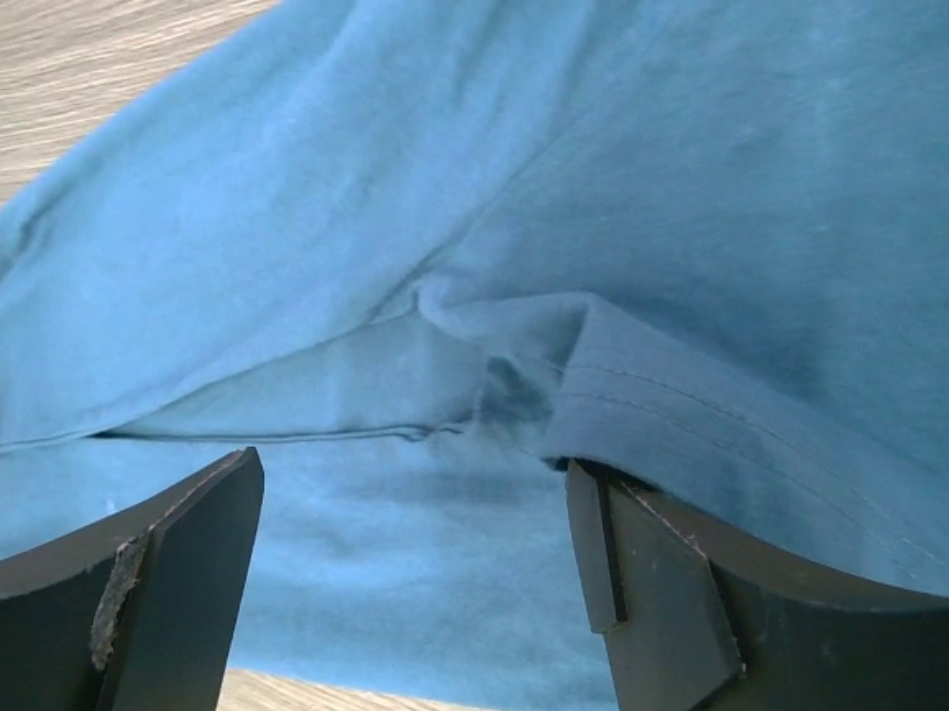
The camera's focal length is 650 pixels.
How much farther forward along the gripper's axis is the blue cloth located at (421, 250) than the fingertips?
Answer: 0.084m.
